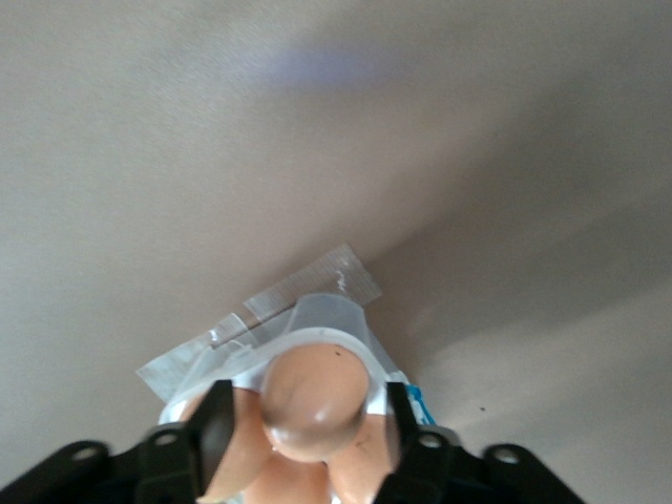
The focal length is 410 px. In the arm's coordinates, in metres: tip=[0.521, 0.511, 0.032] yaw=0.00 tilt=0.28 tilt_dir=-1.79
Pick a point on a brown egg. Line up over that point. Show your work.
Brown egg: at (316, 383)
Where the gripper would land: (311, 401)
Offset right in the picture ≈ 0.003 m
Offset up in the picture ≈ 0.017 m
Picture right, in the arm's axes = (cos(yaw), sin(yaw)) = (cos(0.00), sin(0.00)) = (1.000, 0.000)
Picture up, in the arm's axes = (-sin(yaw), cos(yaw)) = (0.000, 1.000)
Move = offset right × picture right + offset up × picture up = 0.003 × (1.000, 0.000) + 0.017 × (0.000, 1.000) = (0.003, 0.017) m
New position = tip + move = (0.521, 0.511) + (0.003, 0.017) = (0.524, 0.528) m
Distance to move = √(0.003² + 0.017²) = 0.017 m
Lined up to begin with (within 0.02 m)? 0.017 < 0.02, so yes
